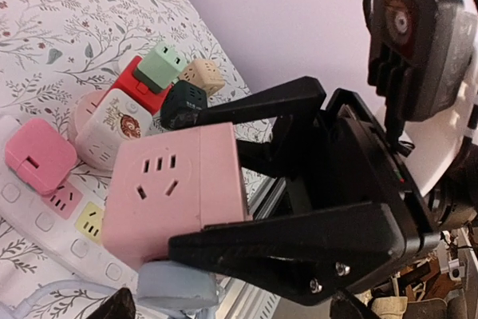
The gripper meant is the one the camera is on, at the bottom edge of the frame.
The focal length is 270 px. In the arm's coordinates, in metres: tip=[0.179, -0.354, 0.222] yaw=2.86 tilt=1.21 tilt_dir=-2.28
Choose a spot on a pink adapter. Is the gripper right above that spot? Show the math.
Pink adapter: pixel (176, 185)
Where the gripper would land: (203, 307)
Error right in the image ≈ -0.024 m
Error up in the image ≈ 0.045 m
Image right, in the arm's axes = (cos(yaw), sin(yaw)) = (cos(2.86), sin(2.86)) = (-0.961, 0.278)
Image up, in the arm's axes = (-sin(yaw), cos(yaw)) = (-0.278, -0.961)
Move = error right × image right + error up × image up = -0.024 × (-0.961, 0.278) + 0.045 × (-0.278, -0.961) = (0.011, -0.050) m
New position = tip + move = (0.179, -0.354) + (0.011, -0.050) = (0.190, -0.404) m
Length of the move = √(0.011² + (-0.050)²) = 0.051 m
Lined up (within 0.02 m)? 0.051 ≥ 0.02, so no
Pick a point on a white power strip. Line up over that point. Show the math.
White power strip: pixel (61, 221)
Where the gripper would land: (203, 307)
Error right in the image ≈ -0.030 m
Error up in the image ≈ 0.068 m
Image right, in the arm's axes = (cos(yaw), sin(yaw)) = (cos(2.86), sin(2.86)) = (-0.961, 0.278)
Image up, in the arm's axes = (-sin(yaw), cos(yaw)) = (-0.278, -0.961)
Move = error right × image right + error up × image up = -0.030 × (-0.961, 0.278) + 0.068 × (-0.278, -0.961) = (0.010, -0.074) m
New position = tip + move = (0.179, -0.354) + (0.010, -0.074) = (0.189, -0.428) m
Length of the move = √(0.010² + (-0.074)²) = 0.075 m
Lined up before the move (within 0.02 m)? 0.075 ≥ 0.02, so no
